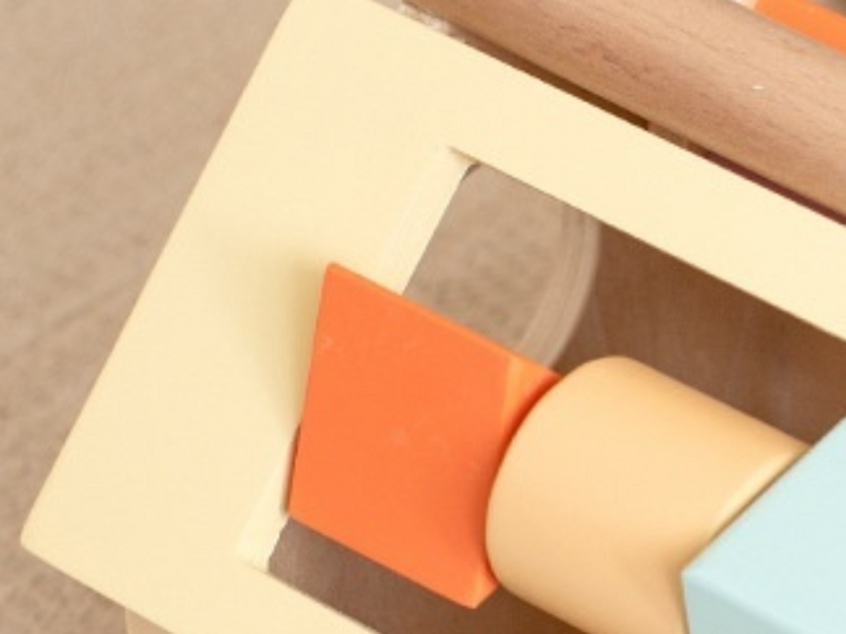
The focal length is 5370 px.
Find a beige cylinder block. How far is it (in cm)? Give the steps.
Location: (623, 502)
Edges: (553, 614), (693, 391)
Apparent span = √((693 - 553)² + (614 - 391)²) = 263 px
Real span ≈ 4.2 cm
Distance = focal length × real span / apparent span = 5370 × 4.2 / 263 = 85.8 cm
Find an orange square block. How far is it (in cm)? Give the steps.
Location: (407, 433)
Edges: (383, 285), (432, 590)
Apparent span = √((432 - 383)² + (590 - 285)²) = 309 px
Real span ≈ 5.0 cm
Distance = focal length × real span / apparent span = 5370 × 5.0 / 309 = 86.9 cm
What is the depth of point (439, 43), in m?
0.884
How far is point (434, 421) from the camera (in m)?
0.870
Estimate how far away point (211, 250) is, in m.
0.897
